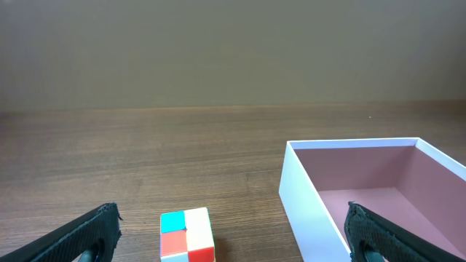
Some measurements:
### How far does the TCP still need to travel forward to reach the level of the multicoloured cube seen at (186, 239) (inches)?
3.4 in from the fingertips.

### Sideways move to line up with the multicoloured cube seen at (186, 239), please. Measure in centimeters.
Just about 4.4 cm left.

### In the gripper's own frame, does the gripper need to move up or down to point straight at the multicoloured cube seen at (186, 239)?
Move down.

